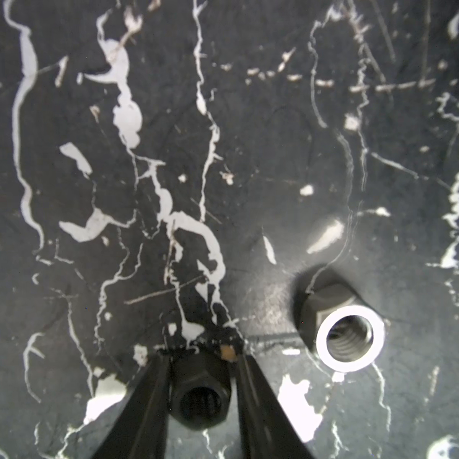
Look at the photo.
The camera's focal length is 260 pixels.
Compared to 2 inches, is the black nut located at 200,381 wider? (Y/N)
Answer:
N.
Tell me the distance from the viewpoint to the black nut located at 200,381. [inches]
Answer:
3.3 inches.
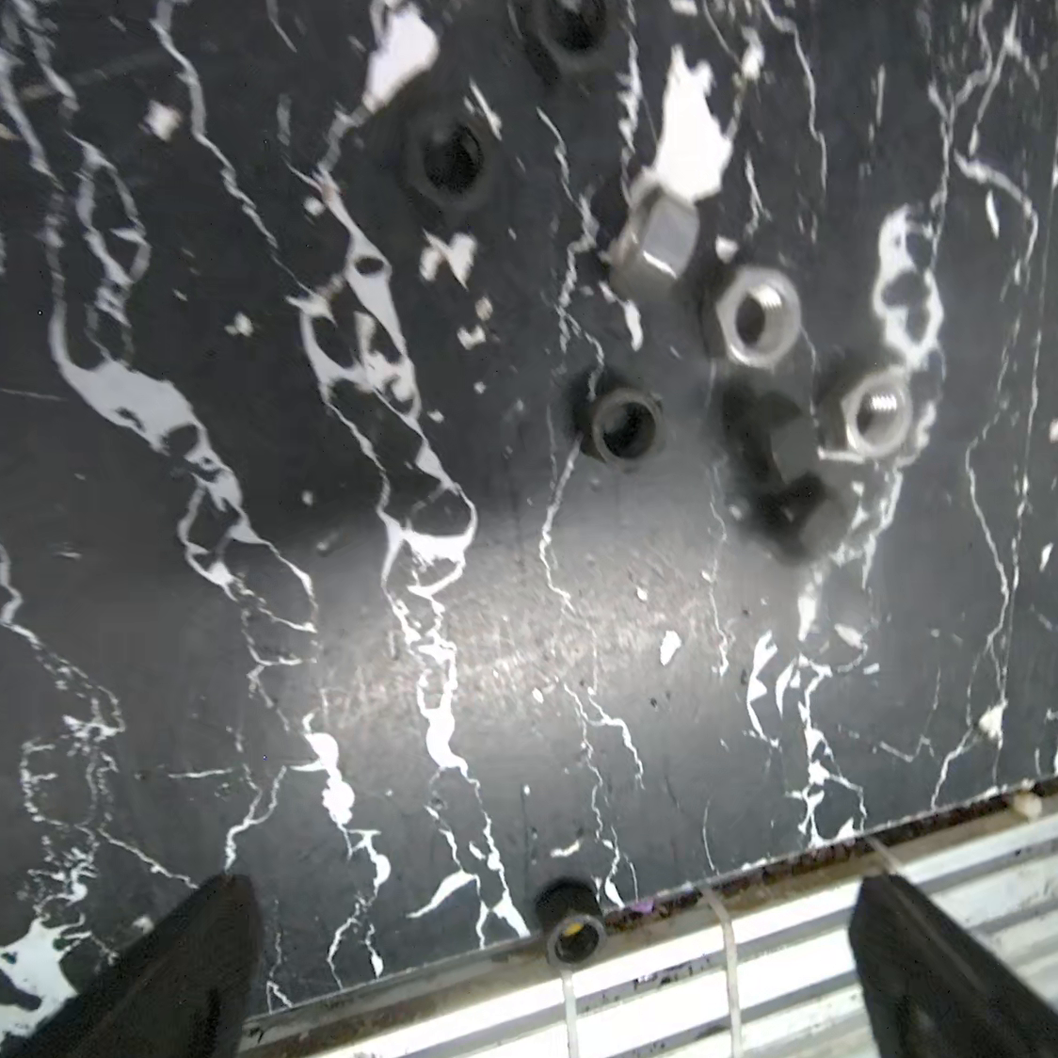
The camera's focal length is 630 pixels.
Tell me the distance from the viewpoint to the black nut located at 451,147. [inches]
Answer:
6.0 inches.
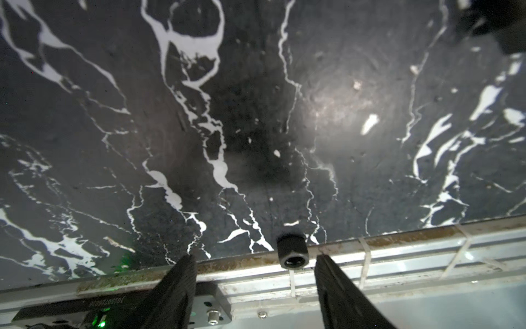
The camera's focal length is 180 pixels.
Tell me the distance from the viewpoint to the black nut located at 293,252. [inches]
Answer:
4.8 inches.
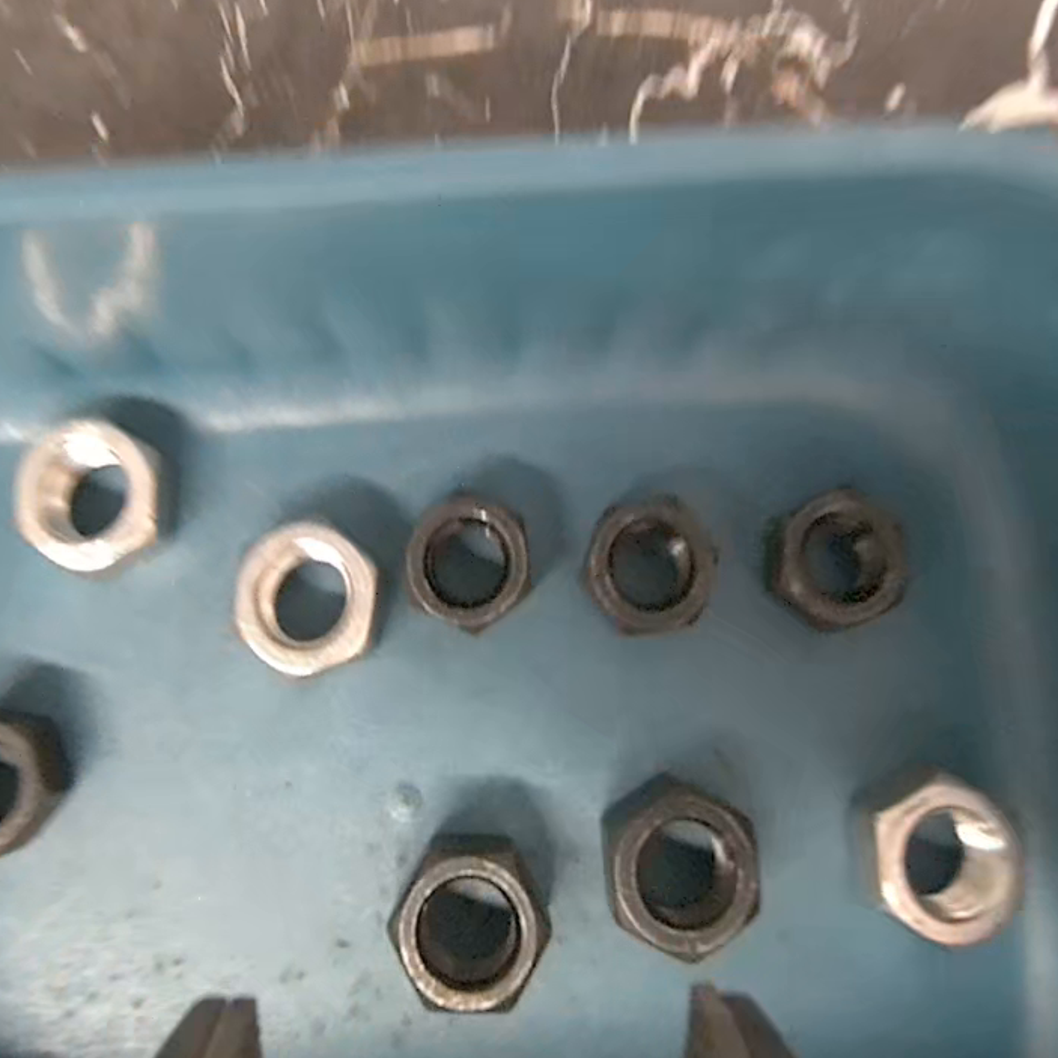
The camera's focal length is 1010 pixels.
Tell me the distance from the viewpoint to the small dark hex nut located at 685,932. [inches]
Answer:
6.4 inches.
